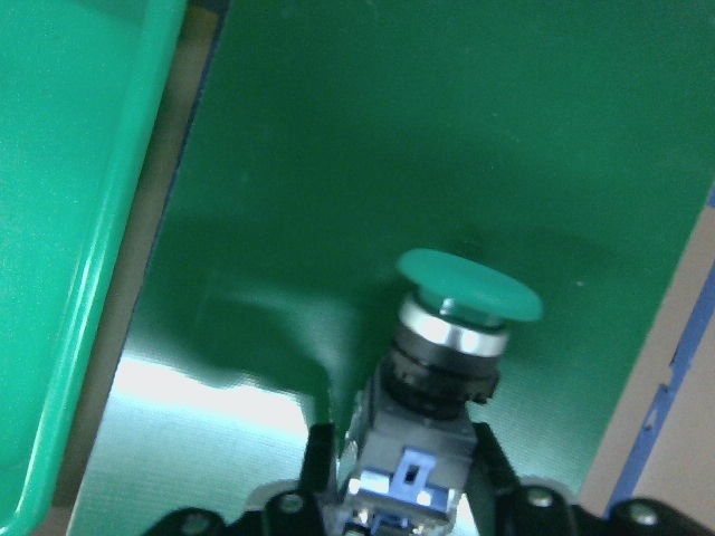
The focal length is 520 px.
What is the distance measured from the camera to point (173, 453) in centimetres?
16.0

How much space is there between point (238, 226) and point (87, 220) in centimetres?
9.5

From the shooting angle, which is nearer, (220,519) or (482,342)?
(220,519)

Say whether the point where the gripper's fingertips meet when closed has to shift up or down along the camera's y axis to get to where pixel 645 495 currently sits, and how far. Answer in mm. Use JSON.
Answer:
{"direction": "down", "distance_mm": 54}

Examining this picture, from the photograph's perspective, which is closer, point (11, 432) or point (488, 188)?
point (488, 188)

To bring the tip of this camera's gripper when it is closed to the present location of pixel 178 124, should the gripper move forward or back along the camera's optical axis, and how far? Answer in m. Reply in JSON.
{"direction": "forward", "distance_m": 0.049}

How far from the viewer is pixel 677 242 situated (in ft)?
0.511

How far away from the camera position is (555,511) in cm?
10.4

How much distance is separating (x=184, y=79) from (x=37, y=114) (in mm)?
58

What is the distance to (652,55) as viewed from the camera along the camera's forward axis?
0.148m

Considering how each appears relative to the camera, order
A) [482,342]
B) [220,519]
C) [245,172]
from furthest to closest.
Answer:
1. [245,172]
2. [482,342]
3. [220,519]

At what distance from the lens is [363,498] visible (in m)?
0.116

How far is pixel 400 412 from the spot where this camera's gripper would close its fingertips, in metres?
0.040

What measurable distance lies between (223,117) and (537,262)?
10.1 cm

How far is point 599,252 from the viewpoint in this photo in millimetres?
156

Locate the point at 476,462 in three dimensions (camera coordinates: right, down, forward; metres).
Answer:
(0.028, 0.047, 0.125)

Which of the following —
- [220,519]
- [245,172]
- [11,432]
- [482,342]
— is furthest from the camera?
[11,432]

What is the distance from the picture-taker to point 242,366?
157mm

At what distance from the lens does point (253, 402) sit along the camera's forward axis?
0.522 ft

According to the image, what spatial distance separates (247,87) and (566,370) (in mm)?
127

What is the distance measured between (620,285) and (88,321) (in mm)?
184

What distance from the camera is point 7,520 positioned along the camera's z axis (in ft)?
0.680

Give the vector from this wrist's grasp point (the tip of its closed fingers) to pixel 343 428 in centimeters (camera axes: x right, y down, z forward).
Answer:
(-1.7, -0.8, 0.1)

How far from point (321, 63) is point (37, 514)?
0.207m

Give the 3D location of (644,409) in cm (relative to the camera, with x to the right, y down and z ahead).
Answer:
(13.5, 6.7, 24.7)

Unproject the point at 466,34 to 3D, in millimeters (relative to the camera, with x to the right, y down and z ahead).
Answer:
(30, -66, 145)

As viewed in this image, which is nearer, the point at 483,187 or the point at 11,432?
the point at 483,187
